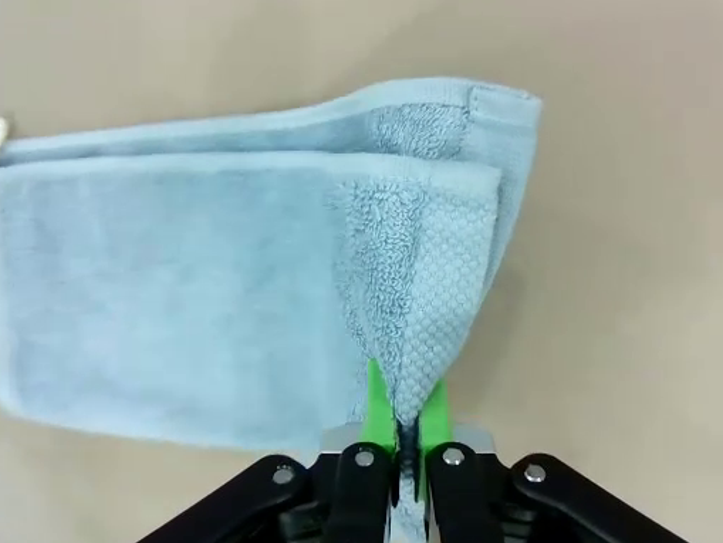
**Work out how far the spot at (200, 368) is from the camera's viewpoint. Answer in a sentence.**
I'd say 0.273 m.

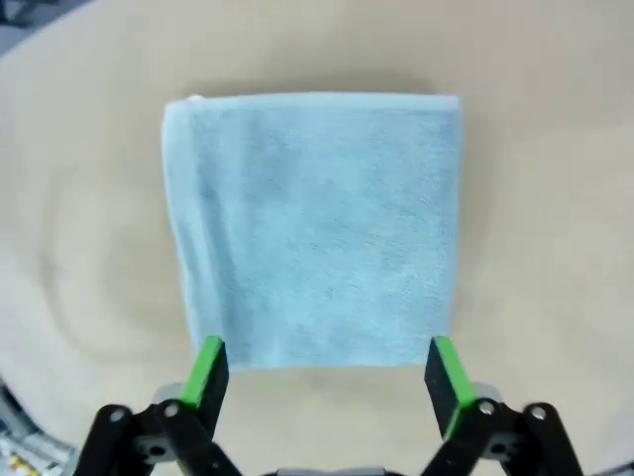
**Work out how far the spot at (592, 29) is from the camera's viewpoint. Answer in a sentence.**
I'd say 0.145 m.

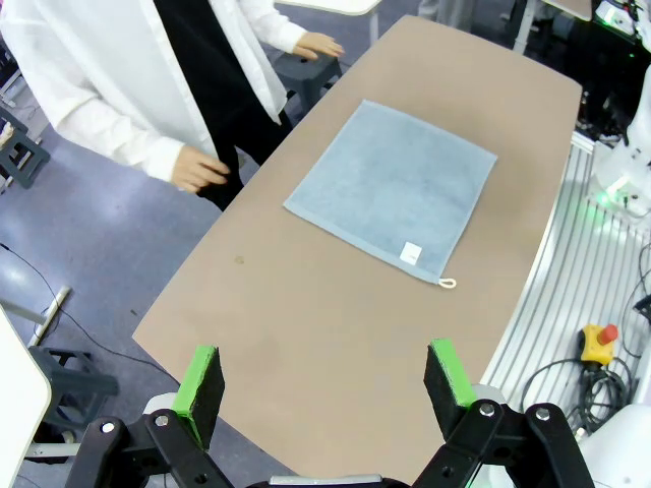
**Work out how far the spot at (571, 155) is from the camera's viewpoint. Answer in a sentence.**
I'd say 0.884 m.

